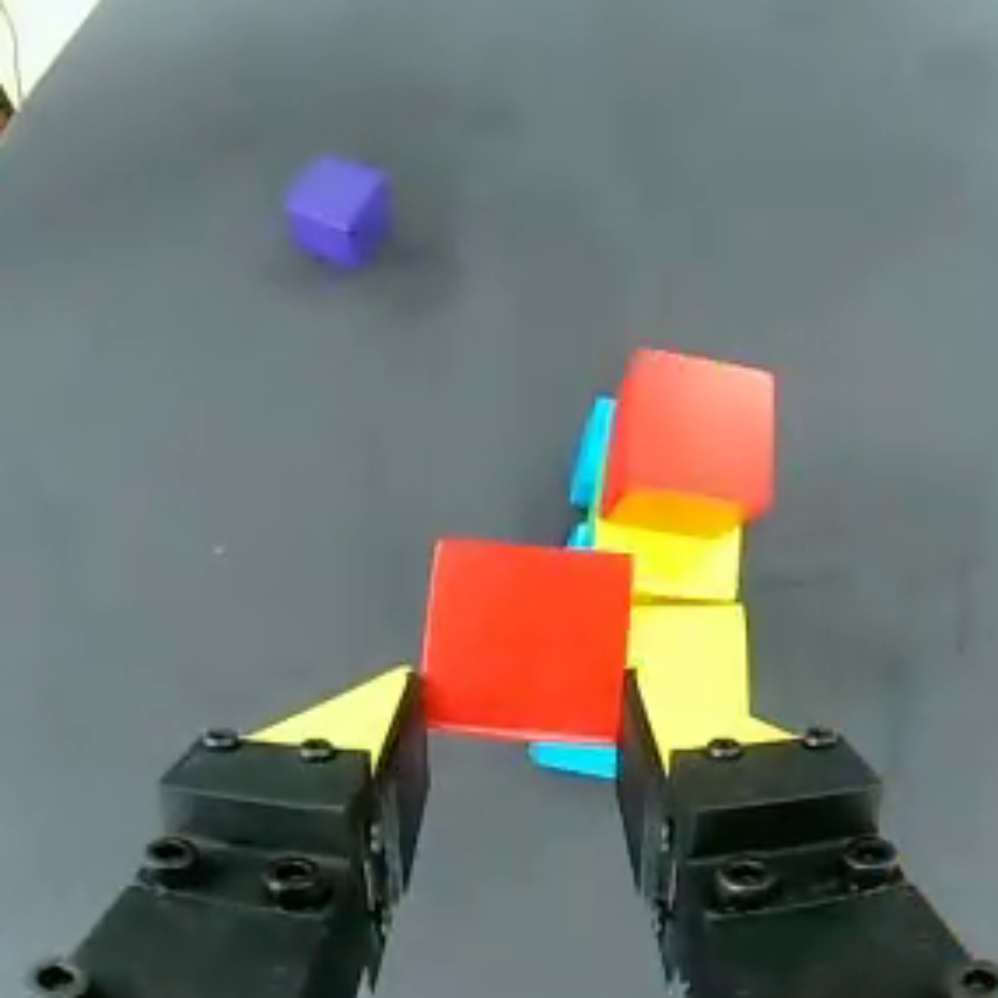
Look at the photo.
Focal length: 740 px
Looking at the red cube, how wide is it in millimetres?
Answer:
30
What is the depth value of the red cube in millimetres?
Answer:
107
